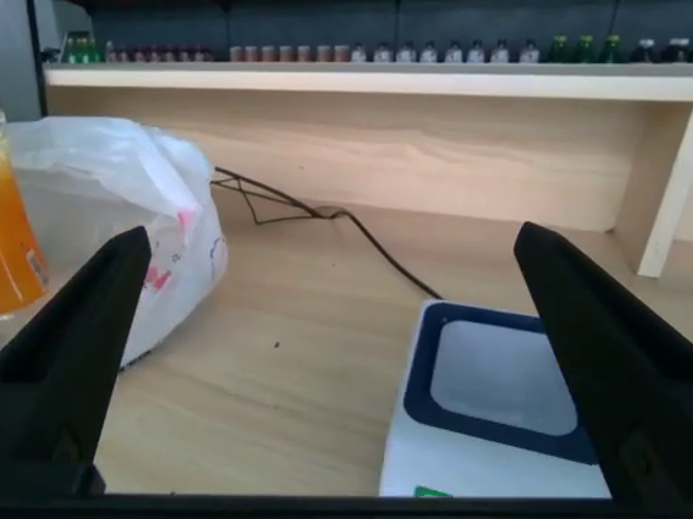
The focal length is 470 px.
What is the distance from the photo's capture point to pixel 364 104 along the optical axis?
58.1 centimetres

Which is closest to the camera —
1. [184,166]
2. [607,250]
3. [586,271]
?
[586,271]

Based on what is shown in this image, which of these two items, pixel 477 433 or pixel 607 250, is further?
pixel 607 250

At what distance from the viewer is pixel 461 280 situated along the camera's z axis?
46.3 cm

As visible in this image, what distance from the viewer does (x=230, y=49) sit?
2057mm

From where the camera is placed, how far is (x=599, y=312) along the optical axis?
0.096m

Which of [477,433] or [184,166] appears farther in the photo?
[184,166]

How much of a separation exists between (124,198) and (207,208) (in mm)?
114

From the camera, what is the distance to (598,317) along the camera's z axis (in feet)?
0.313

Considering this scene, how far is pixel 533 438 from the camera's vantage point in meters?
0.214

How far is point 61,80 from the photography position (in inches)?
22.08

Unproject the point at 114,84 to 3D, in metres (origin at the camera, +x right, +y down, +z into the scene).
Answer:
(-0.283, -0.214, 0.550)

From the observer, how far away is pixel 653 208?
0.465 m

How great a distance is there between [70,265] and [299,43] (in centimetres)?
179.2

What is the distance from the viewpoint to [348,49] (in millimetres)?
1851

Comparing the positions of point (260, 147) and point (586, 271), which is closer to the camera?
point (586, 271)

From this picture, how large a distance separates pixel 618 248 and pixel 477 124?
201 mm

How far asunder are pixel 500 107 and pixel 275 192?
28.3 centimetres

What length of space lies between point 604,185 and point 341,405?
0.413 metres

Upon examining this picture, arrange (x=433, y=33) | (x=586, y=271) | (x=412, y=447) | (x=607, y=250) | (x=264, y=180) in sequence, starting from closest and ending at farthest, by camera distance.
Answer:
(x=586, y=271)
(x=412, y=447)
(x=607, y=250)
(x=264, y=180)
(x=433, y=33)

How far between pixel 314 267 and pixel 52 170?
264mm

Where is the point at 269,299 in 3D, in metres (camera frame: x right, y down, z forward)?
(-0.071, 0.036, 0.423)

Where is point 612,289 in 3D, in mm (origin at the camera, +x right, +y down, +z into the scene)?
(53, 6, 100)
